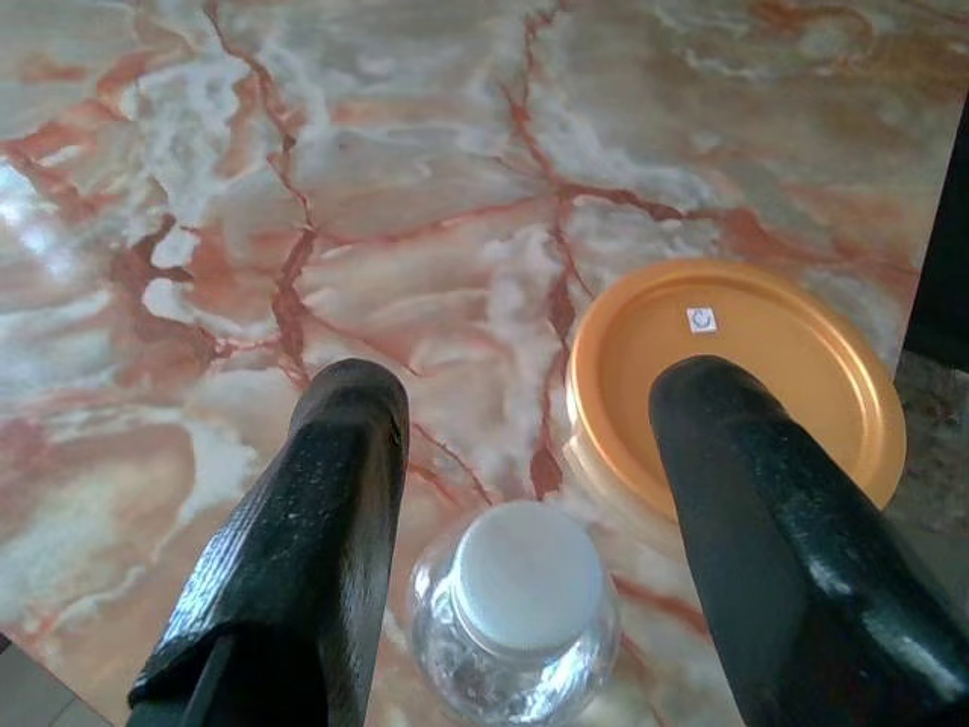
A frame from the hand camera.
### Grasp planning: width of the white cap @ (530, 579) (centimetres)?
2.9

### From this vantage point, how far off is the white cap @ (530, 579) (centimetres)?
11.9

